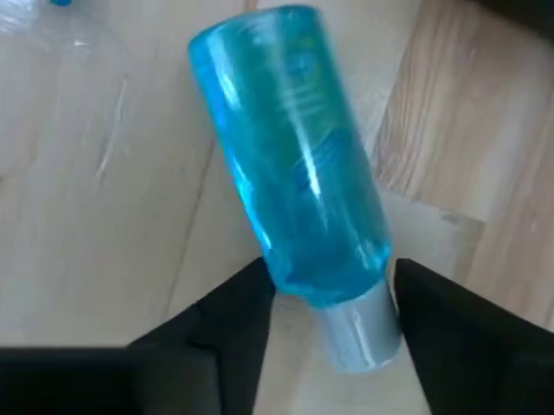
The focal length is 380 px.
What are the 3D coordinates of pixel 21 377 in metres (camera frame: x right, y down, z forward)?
(-0.024, 0.016, 0.037)

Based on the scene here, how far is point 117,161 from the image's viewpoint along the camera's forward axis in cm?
9.8

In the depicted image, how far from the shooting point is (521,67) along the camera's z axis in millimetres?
107

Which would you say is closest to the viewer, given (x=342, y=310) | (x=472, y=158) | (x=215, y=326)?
(x=215, y=326)

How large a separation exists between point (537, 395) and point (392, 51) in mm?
88

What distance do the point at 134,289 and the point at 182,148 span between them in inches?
1.59

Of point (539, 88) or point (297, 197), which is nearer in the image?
point (297, 197)

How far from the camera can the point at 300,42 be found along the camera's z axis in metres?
0.077

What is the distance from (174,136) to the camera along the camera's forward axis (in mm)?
99

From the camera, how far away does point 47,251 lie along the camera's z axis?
9.9cm

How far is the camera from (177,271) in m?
0.104

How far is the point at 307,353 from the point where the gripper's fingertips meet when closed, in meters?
0.026

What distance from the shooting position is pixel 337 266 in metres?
0.082

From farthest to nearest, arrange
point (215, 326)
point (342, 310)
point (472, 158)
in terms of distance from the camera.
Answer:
point (472, 158)
point (342, 310)
point (215, 326)

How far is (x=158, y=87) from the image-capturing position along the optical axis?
0.319ft

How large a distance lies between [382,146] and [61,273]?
0.093 metres

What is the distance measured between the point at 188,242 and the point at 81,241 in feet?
0.089

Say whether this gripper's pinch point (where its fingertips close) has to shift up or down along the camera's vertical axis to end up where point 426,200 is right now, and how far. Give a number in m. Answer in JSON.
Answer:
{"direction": "up", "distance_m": 0.021}

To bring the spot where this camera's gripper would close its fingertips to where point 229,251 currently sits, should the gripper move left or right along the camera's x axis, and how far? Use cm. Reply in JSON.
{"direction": "left", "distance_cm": 3.0}

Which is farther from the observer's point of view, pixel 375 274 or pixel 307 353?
pixel 307 353

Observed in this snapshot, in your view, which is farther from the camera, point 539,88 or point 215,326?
point 539,88

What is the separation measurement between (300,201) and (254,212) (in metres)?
0.011

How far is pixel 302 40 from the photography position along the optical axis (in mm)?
78

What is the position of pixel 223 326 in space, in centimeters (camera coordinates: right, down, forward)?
(-0.9, 2.1, 6.7)

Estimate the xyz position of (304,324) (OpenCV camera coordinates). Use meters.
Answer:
(0.008, 0.034, 0.109)

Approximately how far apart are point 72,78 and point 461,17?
0.346 feet

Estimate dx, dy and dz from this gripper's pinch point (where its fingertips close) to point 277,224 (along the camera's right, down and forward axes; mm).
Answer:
(-16, -15, -26)
